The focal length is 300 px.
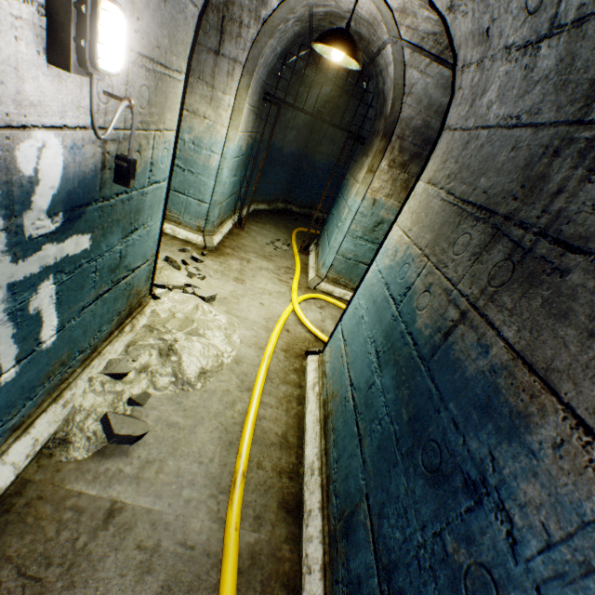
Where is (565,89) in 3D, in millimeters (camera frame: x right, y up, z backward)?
(955, 740, -1060)

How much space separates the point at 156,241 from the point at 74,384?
3.85 ft

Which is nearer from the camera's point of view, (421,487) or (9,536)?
(421,487)

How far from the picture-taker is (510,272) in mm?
1060

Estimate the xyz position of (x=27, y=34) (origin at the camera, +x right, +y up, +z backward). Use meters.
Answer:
(-0.79, 0.77, -0.87)

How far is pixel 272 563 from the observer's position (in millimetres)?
1578

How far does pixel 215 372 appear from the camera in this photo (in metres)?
2.49

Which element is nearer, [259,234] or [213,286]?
[213,286]

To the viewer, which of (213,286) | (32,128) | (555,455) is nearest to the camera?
(555,455)

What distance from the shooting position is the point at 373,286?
2262 mm

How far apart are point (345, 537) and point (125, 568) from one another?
3.39ft

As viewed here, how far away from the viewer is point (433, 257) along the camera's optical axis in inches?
62.4

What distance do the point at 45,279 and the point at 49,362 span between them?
525 millimetres

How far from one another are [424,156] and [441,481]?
12.3ft

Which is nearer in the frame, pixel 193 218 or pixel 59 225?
pixel 59 225

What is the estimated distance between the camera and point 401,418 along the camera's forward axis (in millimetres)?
1372

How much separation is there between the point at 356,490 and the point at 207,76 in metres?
4.22

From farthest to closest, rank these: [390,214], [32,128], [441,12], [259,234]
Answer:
[259,234] > [390,214] > [441,12] > [32,128]

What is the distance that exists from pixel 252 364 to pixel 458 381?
1.94m

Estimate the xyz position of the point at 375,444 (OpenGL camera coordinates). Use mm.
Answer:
(392, -743, -1501)

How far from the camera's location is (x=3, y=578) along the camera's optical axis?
121 centimetres

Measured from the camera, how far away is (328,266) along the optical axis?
4488 millimetres

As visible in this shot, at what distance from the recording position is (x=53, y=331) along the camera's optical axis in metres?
1.50
